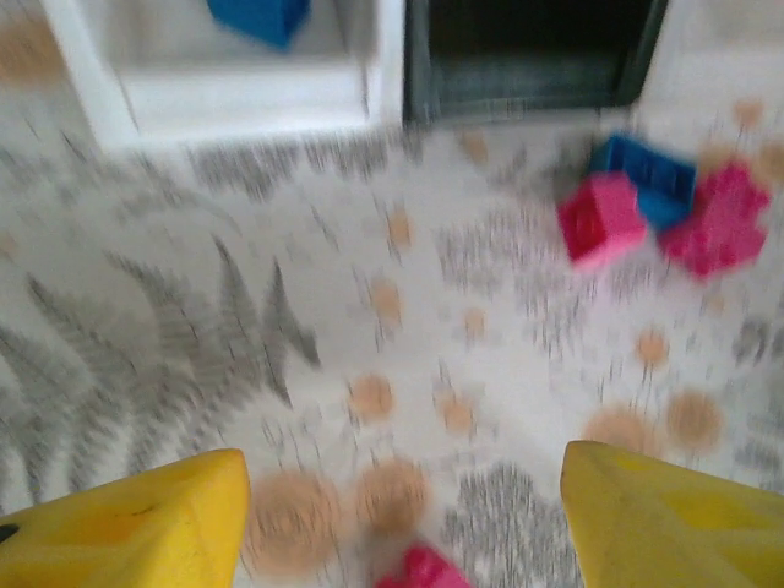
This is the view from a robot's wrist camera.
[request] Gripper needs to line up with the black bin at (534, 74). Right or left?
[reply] right
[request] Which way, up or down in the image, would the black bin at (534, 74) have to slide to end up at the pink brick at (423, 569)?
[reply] down
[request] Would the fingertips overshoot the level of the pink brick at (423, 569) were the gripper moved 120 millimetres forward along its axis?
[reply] yes
